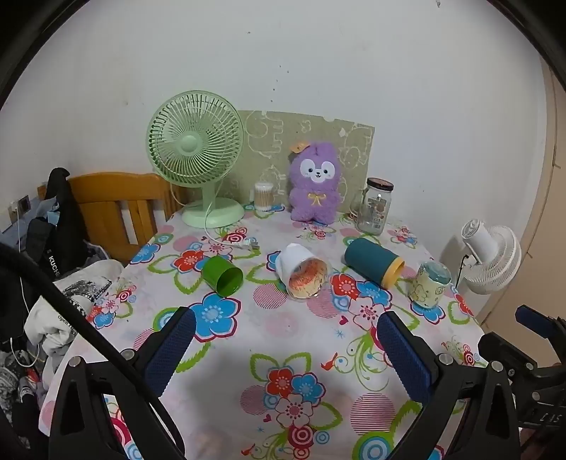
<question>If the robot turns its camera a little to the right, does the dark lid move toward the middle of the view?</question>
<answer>Yes.</answer>
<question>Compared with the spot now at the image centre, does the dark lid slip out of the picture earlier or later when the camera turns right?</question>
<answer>Later.</answer>
